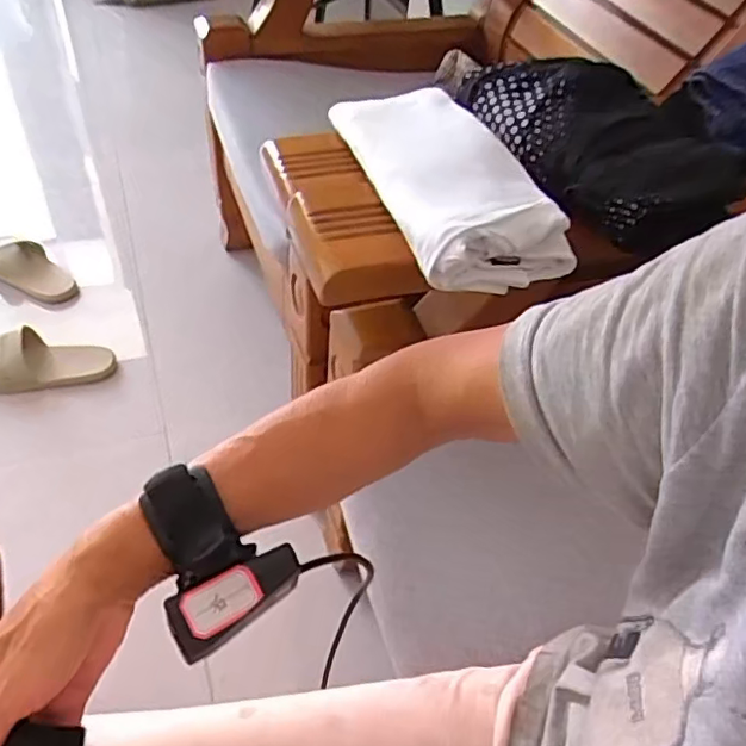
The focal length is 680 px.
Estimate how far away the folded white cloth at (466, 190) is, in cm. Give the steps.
Endpoints: (404, 93), (523, 289)
Physical span: about 20.7 cm
Span in pixels = sqrt((523 - 404)^2 + (289 - 93)^2) = 229 px
Distance from the camera = focal length * physical span / span in pixels = 680 * 20.7 / 229 = 61.5 cm
